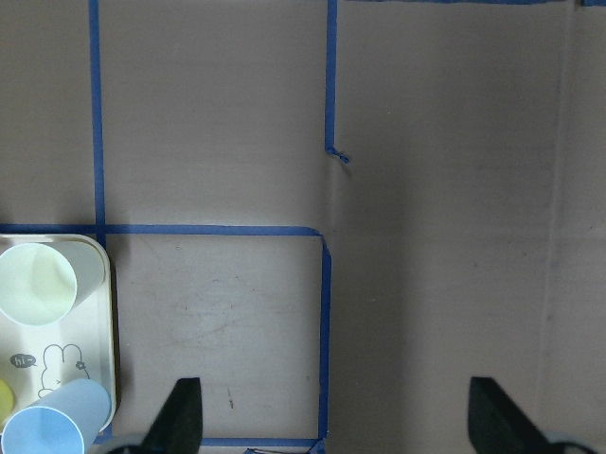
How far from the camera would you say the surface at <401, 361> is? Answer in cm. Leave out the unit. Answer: 48.3
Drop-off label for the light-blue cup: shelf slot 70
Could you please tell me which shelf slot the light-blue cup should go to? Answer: The light-blue cup should go to shelf slot 70.
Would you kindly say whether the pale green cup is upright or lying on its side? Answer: Lying on its side.
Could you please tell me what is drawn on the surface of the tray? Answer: The tray has a simple line drawing of a bunny with a small dark speech bubble beside it.
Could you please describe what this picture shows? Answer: A gripper's dark fingers are above a grey-brown surface marked with blue tape lines, with a light tray holding cups at the lower left.
